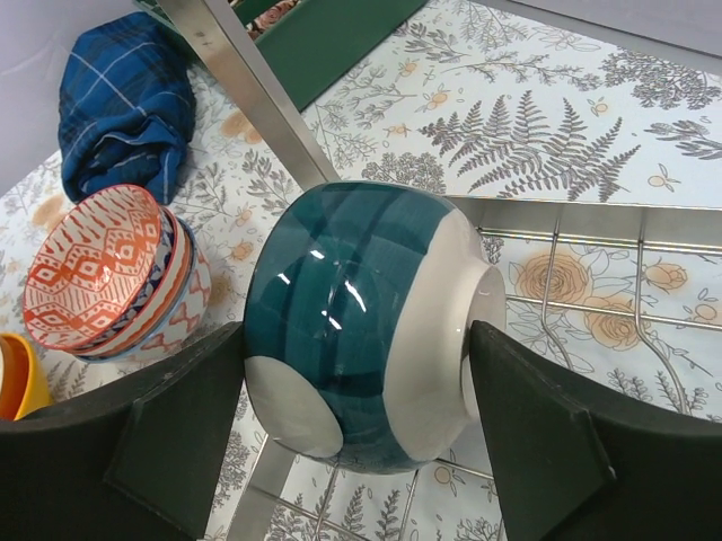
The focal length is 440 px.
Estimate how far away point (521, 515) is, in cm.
9.9
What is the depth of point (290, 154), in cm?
20.3
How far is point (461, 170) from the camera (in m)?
0.325
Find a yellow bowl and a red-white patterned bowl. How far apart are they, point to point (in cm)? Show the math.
Yellow bowl: pixel (36, 395), depth ~ 31.2 cm
Red-white patterned bowl: pixel (91, 267), depth ~ 33.3 cm
Offset in the image plane ~ 9.5 cm
Depth offset = 33.3 - 31.2 = 2.1 cm
Distance = sqrt(offset in the image plane**2 + depth offset**2) = sqrt(9.5**2 + 2.1**2) = 9.7 cm
